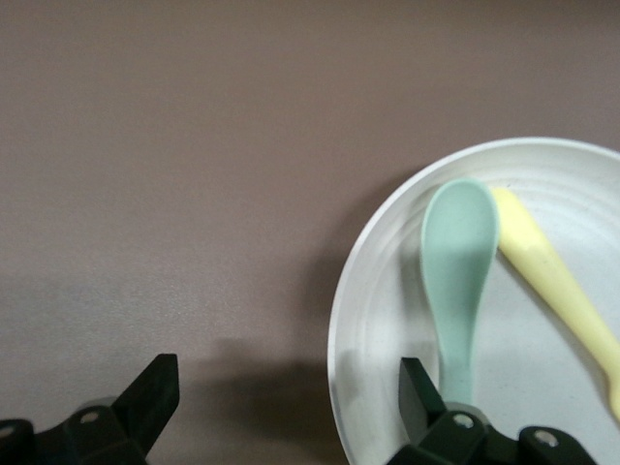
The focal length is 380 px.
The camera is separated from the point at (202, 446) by 0.177 m.
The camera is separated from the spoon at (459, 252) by 0.177 m.
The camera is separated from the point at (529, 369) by 0.184 m.
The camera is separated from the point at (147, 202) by 0.196 m.
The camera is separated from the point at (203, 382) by 0.182 m.
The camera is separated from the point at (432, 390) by 0.123 m.
